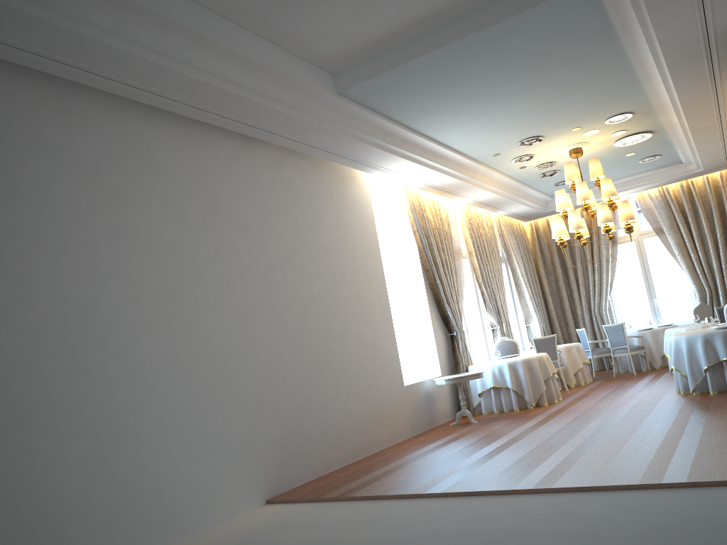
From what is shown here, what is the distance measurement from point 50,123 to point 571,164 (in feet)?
27.6

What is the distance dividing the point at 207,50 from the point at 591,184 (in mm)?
11127

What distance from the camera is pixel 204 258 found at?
261 inches

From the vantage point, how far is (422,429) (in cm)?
982

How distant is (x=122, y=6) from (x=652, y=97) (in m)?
7.43

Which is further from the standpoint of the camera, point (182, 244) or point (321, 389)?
point (321, 389)

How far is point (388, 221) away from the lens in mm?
11446

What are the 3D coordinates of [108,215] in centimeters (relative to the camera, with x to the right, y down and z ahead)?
(-232, -52, 572)

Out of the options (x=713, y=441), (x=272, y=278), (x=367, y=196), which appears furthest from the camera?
(x=367, y=196)

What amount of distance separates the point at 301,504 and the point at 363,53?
4813 mm

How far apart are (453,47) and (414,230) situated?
4.70 metres

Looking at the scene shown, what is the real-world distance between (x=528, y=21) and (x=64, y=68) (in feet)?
14.3

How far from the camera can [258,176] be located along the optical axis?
25.3 feet

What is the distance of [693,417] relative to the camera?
23.2ft

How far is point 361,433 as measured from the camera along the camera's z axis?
839cm

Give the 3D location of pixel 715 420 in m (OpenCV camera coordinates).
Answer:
(3.75, 1.58, 6.70)

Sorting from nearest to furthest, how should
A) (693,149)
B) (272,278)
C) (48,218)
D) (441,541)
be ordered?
(441,541)
(48,218)
(272,278)
(693,149)

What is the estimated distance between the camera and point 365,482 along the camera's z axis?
21.9 feet

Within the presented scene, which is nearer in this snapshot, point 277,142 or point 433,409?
point 277,142

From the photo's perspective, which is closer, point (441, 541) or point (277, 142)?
point (441, 541)

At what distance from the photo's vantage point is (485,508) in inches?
196

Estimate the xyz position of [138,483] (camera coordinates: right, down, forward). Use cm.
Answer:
(-193, 180, 538)

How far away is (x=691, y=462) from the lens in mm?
5132
